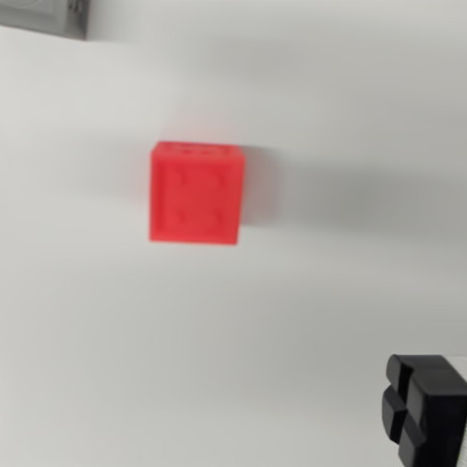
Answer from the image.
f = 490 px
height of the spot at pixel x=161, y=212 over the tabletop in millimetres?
About 50 millimetres
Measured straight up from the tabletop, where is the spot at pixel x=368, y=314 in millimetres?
About 0 millimetres
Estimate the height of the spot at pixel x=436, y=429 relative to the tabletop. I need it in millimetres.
About 253 millimetres
